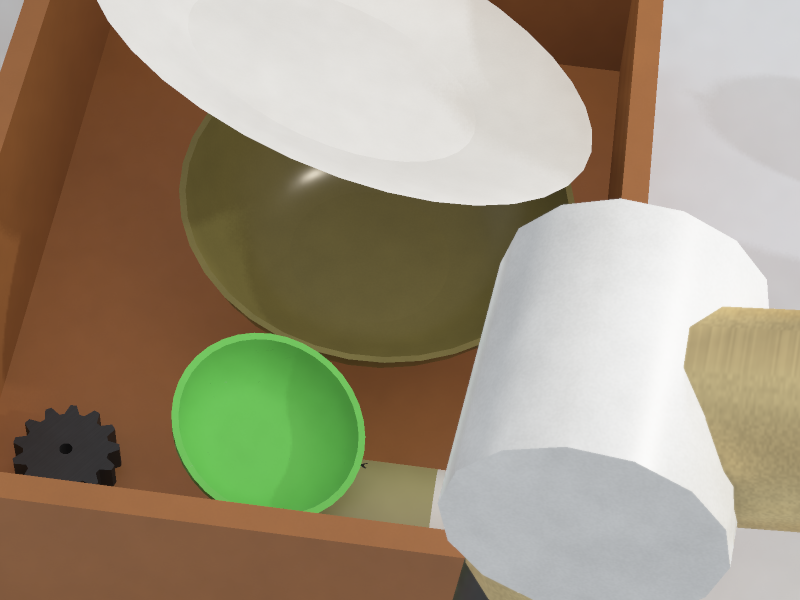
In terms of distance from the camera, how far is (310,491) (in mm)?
938

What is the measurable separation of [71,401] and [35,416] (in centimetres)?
1.8

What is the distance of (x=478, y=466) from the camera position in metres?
0.538

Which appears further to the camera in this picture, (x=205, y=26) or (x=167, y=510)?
(x=205, y=26)

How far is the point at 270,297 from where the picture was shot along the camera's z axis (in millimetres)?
1038

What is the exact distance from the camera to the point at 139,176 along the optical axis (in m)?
1.129

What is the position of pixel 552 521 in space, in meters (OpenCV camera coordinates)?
(0.038, 0.055, 0.549)

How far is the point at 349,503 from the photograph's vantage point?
0.941 m

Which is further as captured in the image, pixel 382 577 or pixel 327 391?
pixel 327 391

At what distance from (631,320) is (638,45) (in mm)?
508

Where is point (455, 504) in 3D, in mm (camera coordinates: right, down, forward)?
(14, 51, 553)

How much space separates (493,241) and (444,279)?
0.031m

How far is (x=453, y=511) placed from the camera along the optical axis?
0.556 m

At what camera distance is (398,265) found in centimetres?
106.3

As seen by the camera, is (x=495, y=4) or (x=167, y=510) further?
(x=495, y=4)

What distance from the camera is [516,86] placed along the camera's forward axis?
1060mm

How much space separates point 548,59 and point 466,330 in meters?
0.148
